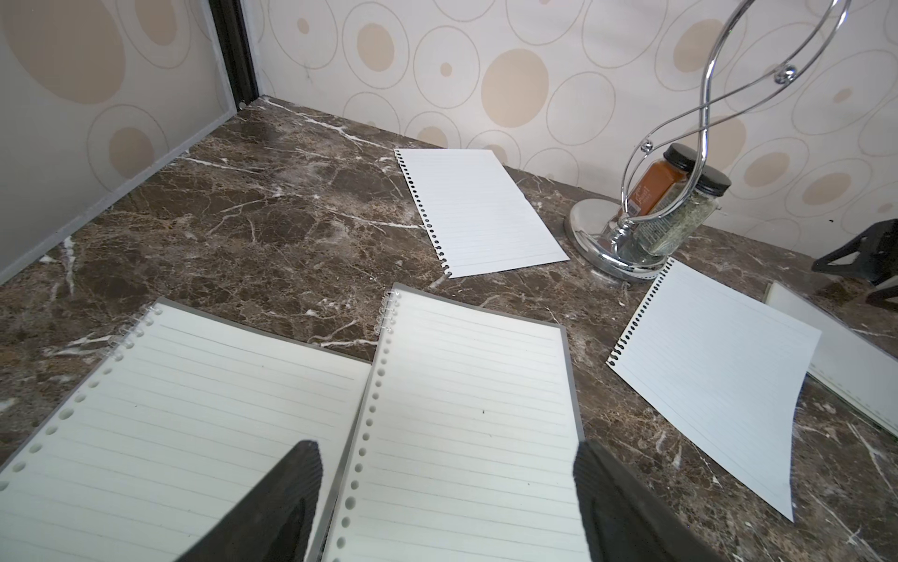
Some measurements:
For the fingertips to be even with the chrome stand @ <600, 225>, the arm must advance 14.4 inches.
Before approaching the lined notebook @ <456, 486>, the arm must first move 0.3 inches right and 5.3 inches down.
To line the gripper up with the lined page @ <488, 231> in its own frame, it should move 2.2 inches right and 1.8 inches down.
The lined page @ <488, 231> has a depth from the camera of 16.4 inches.
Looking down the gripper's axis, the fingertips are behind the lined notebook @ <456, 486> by 3.0 inches.
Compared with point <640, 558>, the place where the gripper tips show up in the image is higher.
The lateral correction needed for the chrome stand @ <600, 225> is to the right.
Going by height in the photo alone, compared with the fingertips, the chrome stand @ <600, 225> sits higher.
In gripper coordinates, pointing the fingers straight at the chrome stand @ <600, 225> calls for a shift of 8.6 inches right and 1.9 inches down.
